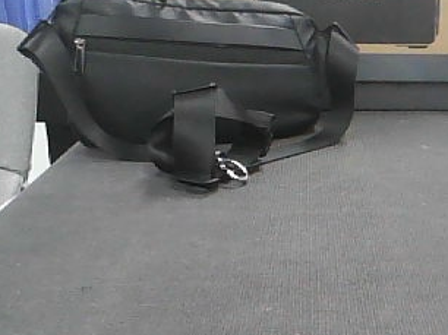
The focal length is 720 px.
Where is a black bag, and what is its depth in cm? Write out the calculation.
Position in the image: (164, 81)
Endpoints: (47, 76), (354, 104)
Span in pixels = √((354 - 47)² + (104 - 76)²) = 308 px
True span ≈ 33.0 cm
Depth = focal length · true span / span in pixels = 720 · 33.0 / 308 = 77.1 cm
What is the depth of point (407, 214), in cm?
61.3
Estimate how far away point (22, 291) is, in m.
0.490
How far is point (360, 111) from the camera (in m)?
0.946
